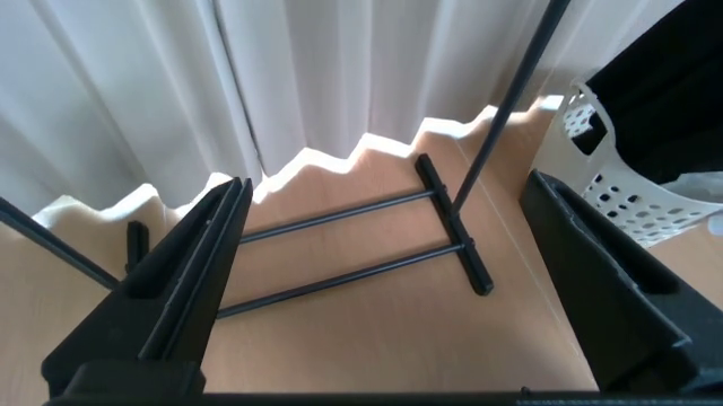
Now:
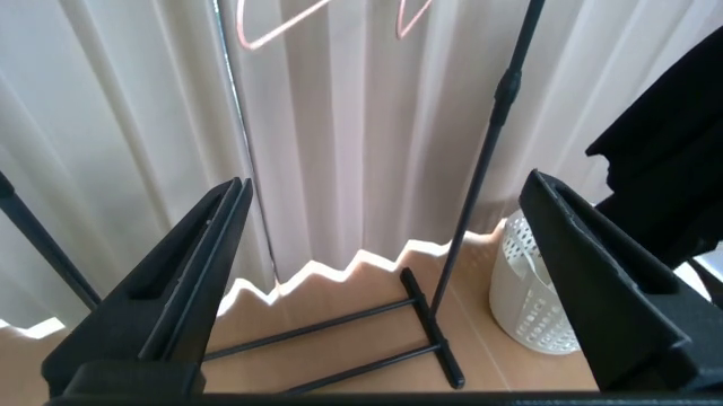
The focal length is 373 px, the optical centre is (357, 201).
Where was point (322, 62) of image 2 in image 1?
out of view
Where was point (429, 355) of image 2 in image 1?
[450, 256]
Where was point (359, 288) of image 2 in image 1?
[365, 178]
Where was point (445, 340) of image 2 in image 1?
[470, 239]
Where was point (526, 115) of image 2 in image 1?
out of view
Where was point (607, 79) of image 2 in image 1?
out of view
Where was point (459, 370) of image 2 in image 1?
[486, 274]
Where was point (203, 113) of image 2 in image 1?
out of view
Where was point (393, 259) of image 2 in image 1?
[408, 142]
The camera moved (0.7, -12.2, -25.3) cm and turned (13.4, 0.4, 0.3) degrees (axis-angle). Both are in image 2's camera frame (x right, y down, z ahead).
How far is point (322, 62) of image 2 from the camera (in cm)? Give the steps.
Match in image 1: out of view, so can't triangulate
Estimated depth ≈ 75.7 cm
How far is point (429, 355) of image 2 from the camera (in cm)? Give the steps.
Match in image 1: (450, 256)
Lens distortion: small
Corrected for the turn = (450, 256) rotated by (-13.4, -0.4, -0.3) degrees = (454, 349)
Parallax in x = 454 − 429 = 25 px
Pixels from centre = 454 − 357 = 97 px
Depth = (focal length × move right − pixels from centre × move ahead) / parallax = (373 × 0.7 − 97 × (-25.3)) / 25 = (261.1 − (-2454.1)) / 25 = 2715.2 / 25 = 108.6 cm
